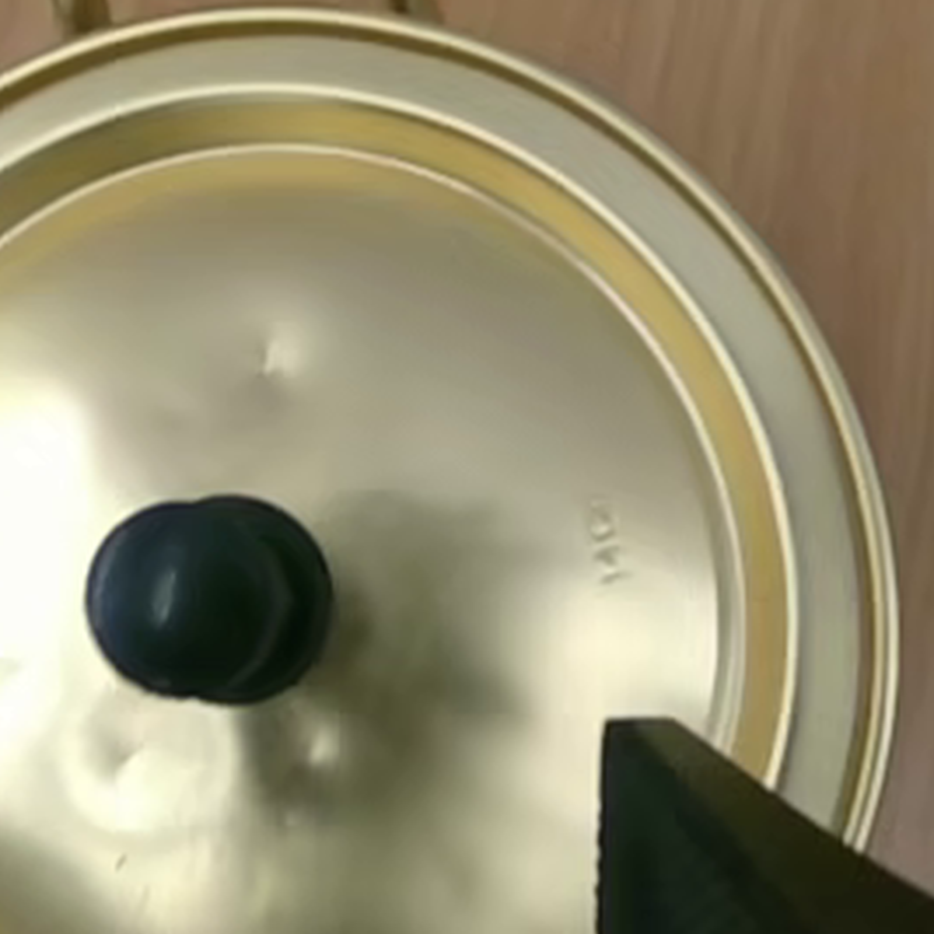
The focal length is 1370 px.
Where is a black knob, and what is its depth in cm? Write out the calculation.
Pixel: (211, 592)
Opposite edges: (209, 498), (209, 697)
Size in the image = 697 - 498 = 199 px
True size ≈ 2.3 cm
Distance from the camera = focal length × true size / size in the image = 1370 × 2.3 / 199 = 15.8 cm
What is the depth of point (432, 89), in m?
0.187
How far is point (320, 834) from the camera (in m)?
0.176
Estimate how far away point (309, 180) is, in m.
0.191
